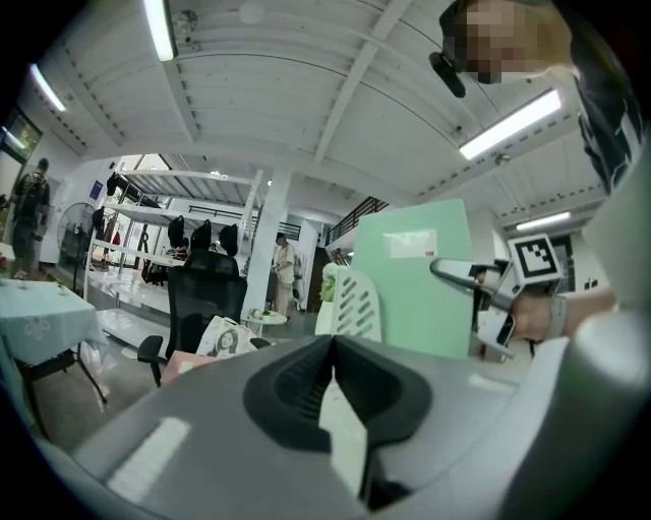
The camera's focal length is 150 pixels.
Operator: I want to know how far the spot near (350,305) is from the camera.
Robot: It's about 296 mm away.
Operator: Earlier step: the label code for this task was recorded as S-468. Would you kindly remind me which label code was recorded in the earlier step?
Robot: The label code recorded was S-468.
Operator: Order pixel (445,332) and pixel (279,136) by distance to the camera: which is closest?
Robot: That would be pixel (445,332).
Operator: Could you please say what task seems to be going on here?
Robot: A person seems to be using handheld grippers to handle items around an upright pale green panel.
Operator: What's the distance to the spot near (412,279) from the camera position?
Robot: Around 242 mm.
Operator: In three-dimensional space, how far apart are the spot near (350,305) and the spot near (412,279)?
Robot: 127 mm or so.
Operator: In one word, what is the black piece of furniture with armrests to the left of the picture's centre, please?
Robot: Chair
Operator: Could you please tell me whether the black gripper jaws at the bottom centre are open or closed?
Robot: The jaws look closed or nearly closed, with their tips together.
